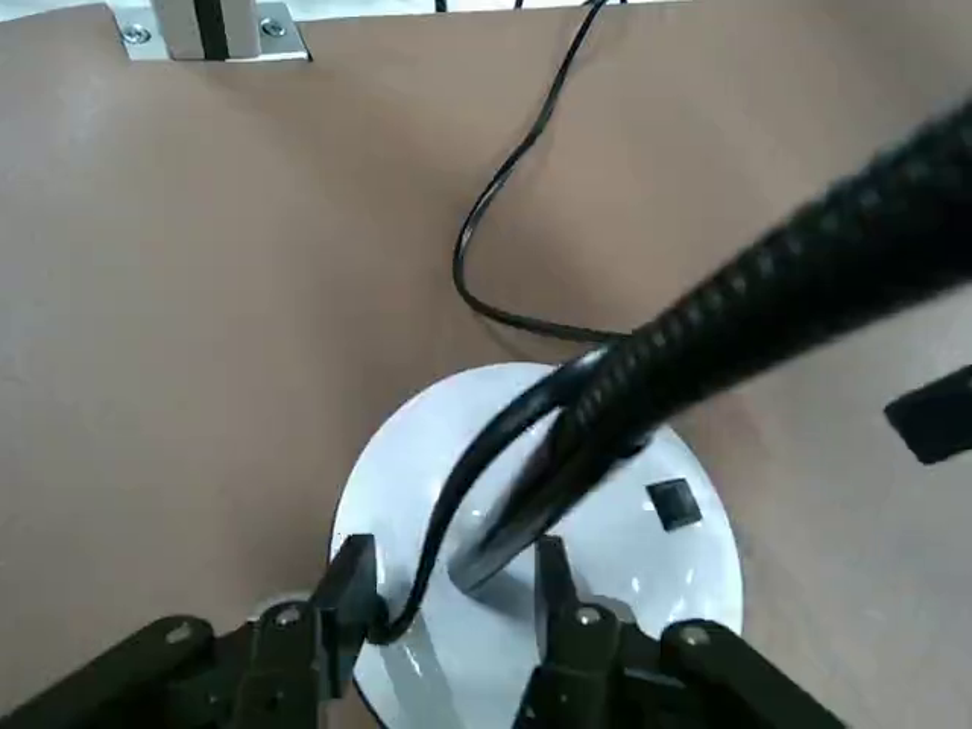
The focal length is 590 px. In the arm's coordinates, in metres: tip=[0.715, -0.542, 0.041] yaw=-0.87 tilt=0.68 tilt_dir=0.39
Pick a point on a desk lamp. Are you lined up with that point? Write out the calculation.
Desk lamp: pixel (547, 517)
Spot straight below the gripper: (457, 563)
Offset right in the picture ≈ 0.004 m
Offset up in the picture ≈ -0.005 m, after correcting for the viewing angle (in raw pixels, the point is above the landing spot)
Picture right, in the arm's axes = (cos(yaw), sin(yaw)) = (cos(-0.87), sin(-0.87)) = (0.645, -0.764)
Picture up, in the arm's axes = (-sin(yaw), cos(yaw)) = (0.764, 0.645)
Move = offset right × picture right + offset up × picture up = 0.004 × (0.645, -0.764) + (-0.005) × (0.764, 0.645) = (-0.001, -0.006) m
Target = tip + move = (0.715, -0.542) + (-0.001, -0.006) = (0.714, -0.548) m
Distance to move = √((-0.001)² + (-0.006)²) = 0.006 m
Lined up (within 0.02 m)? 0.006 < 0.02, so yes
